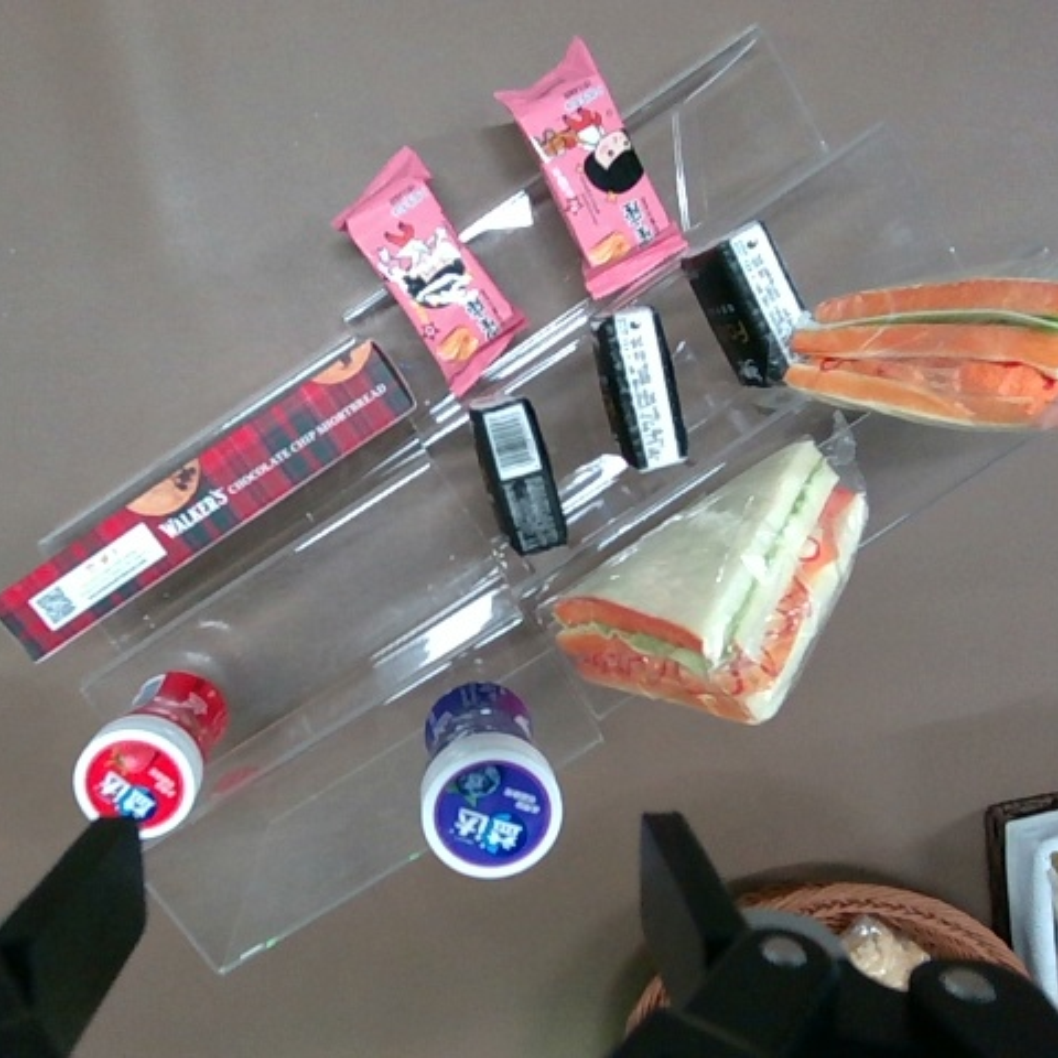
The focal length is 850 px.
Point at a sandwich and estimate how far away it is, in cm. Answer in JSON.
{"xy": [704, 618], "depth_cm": 29.8}
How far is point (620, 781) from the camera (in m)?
0.577
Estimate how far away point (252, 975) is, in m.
0.593
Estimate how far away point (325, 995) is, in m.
0.597
